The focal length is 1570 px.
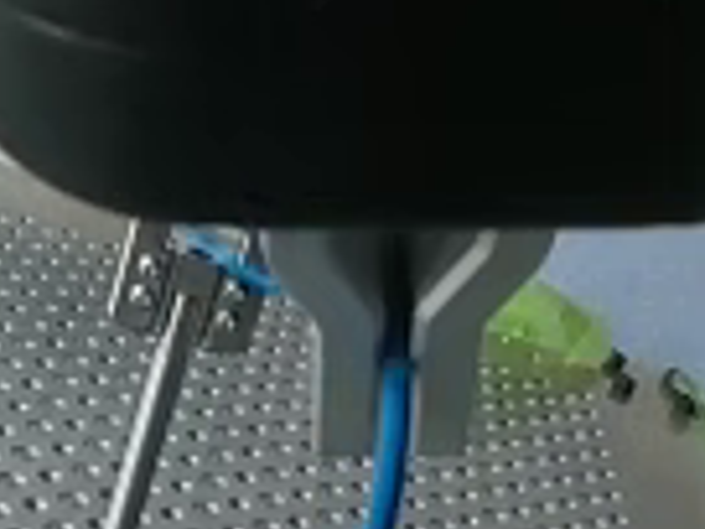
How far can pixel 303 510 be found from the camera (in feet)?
1.684

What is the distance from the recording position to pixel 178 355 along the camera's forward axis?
13.60 inches

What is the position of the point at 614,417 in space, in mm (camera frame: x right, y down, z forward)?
(114, 67, 690)

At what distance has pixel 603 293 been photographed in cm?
90.6

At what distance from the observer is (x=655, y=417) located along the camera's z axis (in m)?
0.707

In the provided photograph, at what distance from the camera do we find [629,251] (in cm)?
95.0

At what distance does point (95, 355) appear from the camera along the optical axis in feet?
1.887

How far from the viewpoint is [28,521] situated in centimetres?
45.1

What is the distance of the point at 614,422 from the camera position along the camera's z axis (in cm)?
68.1

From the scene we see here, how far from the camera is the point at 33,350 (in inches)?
22.24
